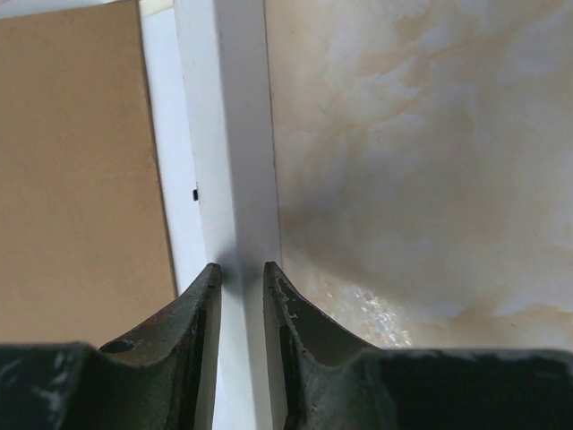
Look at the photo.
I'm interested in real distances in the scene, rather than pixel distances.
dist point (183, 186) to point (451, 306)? Around 12.6cm.
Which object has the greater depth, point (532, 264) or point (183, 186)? Point (183, 186).
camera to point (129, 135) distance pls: Around 19.3cm.
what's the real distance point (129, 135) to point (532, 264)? Around 17.7cm.
